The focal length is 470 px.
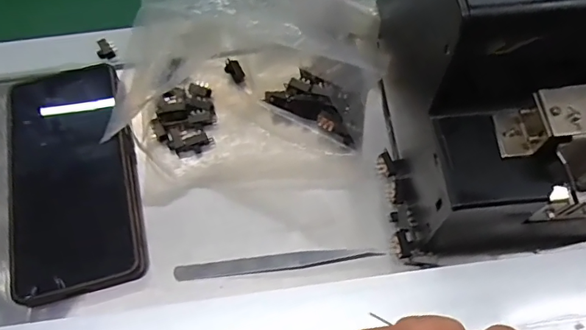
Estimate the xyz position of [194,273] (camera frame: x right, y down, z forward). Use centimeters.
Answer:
(-6.2, 6.8, 29.4)

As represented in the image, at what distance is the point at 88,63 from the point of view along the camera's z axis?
15.03 inches

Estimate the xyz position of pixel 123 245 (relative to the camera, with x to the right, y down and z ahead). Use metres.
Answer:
(-0.105, 0.050, 0.291)

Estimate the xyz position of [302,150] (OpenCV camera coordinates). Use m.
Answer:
(0.007, -0.011, 0.330)

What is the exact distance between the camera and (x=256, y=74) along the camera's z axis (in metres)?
0.36

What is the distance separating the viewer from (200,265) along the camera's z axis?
296 millimetres

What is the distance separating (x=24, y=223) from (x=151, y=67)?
0.449 feet

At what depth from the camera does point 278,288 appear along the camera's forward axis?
28.6 centimetres

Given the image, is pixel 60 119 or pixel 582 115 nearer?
pixel 582 115

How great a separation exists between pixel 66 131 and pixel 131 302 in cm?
13.2

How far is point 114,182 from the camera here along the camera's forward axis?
315mm

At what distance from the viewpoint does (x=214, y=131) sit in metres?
0.34

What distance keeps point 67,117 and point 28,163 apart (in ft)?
0.14

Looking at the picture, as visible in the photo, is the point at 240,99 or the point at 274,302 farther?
the point at 240,99

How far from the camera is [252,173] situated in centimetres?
32.5

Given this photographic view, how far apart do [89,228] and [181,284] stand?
0.07 m

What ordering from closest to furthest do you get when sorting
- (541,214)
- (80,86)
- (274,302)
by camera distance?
(541,214)
(274,302)
(80,86)

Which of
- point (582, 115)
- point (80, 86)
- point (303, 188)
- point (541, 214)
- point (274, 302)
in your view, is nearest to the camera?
point (582, 115)

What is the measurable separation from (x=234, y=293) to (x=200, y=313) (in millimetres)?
24

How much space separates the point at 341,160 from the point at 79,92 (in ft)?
0.67

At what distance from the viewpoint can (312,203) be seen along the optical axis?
1.054ft

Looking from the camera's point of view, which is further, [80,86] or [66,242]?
[80,86]

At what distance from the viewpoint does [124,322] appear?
271 mm
